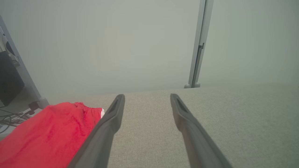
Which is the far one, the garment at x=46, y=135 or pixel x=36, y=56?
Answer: pixel x=36, y=56
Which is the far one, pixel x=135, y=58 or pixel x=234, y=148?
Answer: pixel x=135, y=58
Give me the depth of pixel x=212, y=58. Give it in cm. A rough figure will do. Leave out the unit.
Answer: 73
